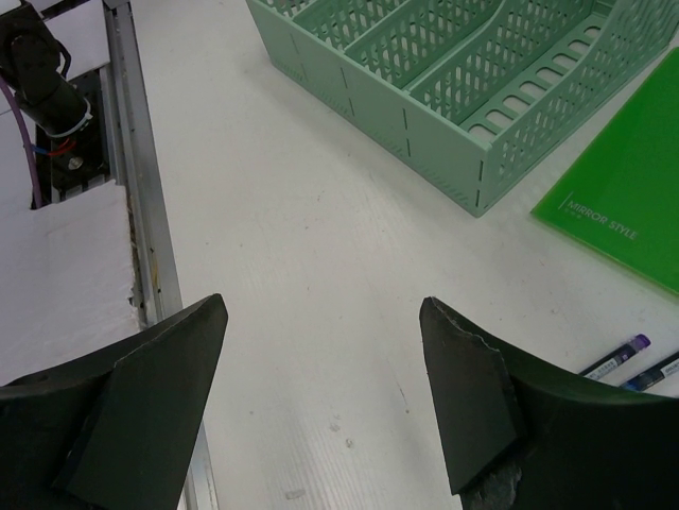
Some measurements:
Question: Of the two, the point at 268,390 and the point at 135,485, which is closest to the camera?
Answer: The point at 135,485

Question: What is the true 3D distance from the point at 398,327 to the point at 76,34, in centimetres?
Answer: Roughly 69.0 centimeters

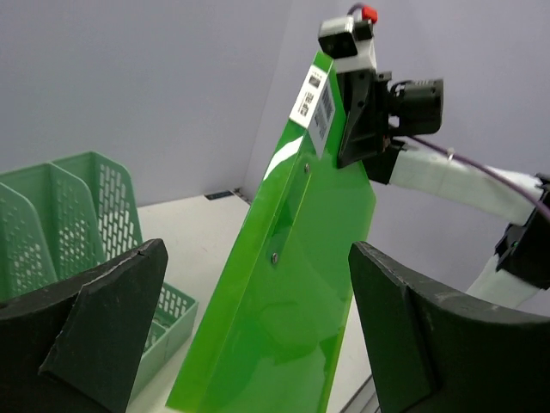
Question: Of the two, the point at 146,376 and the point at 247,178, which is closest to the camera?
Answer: The point at 146,376

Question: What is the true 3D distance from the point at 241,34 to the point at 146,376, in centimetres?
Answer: Roughly 81.1 centimeters

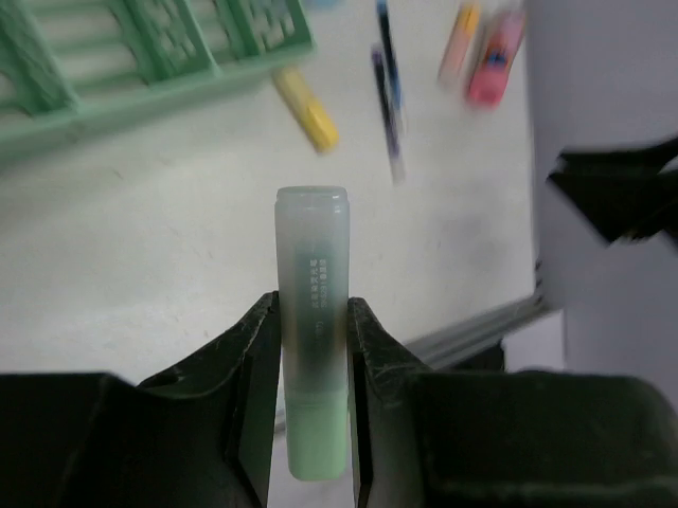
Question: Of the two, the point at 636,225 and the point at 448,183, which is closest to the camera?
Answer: The point at 636,225

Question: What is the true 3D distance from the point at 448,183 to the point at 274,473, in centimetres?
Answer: Roughly 37.1 centimeters

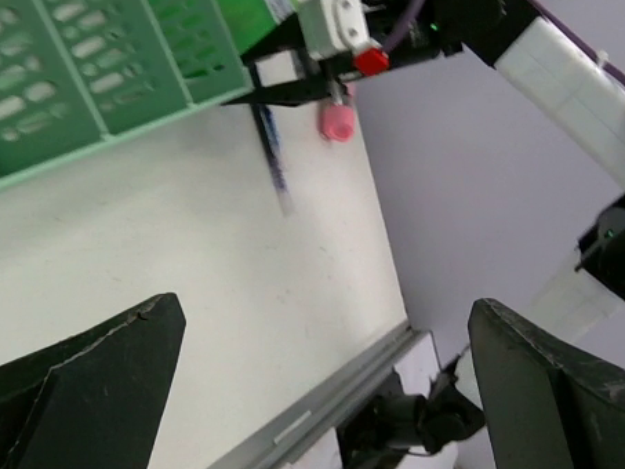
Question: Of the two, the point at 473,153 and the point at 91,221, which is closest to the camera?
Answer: The point at 91,221

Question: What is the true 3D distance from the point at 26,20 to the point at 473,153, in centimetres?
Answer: Roughly 71.6 centimeters

